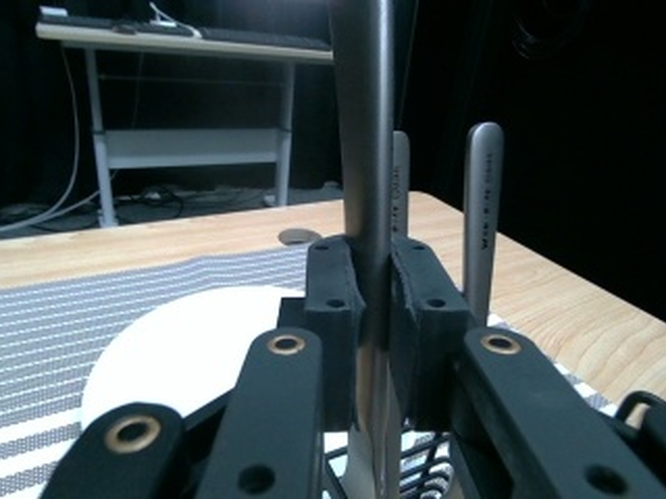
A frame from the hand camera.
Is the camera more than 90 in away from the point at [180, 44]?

No.

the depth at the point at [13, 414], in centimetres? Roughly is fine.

26

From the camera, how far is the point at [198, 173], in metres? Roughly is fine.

2.11

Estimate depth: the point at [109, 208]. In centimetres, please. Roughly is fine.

166

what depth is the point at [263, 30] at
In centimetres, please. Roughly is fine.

185

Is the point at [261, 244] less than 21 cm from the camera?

No.

